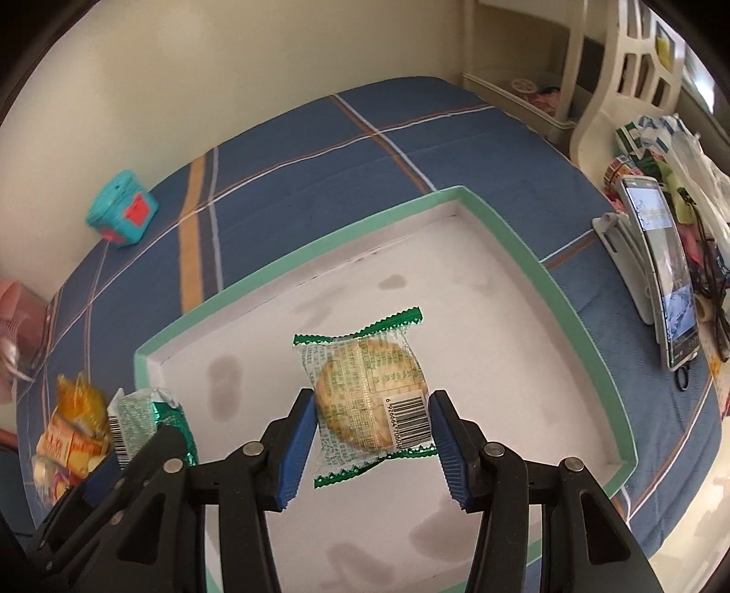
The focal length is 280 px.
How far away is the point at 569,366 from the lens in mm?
150

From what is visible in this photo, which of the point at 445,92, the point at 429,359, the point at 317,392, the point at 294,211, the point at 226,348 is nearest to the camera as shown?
the point at 317,392

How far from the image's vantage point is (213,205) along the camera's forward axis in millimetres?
249

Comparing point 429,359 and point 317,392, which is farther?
point 429,359

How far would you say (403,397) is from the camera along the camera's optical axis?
0.115 m

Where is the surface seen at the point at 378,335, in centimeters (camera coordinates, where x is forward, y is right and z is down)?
(12.6, 0.4, 0.6)

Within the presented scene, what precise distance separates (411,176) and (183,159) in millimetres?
356

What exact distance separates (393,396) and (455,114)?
34.3 cm

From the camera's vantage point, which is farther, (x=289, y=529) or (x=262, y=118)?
(x=262, y=118)

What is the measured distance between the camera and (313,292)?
195mm

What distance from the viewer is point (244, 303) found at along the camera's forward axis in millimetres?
197

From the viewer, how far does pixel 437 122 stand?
0.857 feet

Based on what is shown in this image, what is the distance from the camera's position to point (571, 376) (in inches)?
5.80

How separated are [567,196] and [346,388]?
0.267 m

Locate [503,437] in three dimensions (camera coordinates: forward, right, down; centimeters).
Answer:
(14.2, 7.8, 6.8)

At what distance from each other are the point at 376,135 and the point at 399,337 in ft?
0.822

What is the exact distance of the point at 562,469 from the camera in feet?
0.201
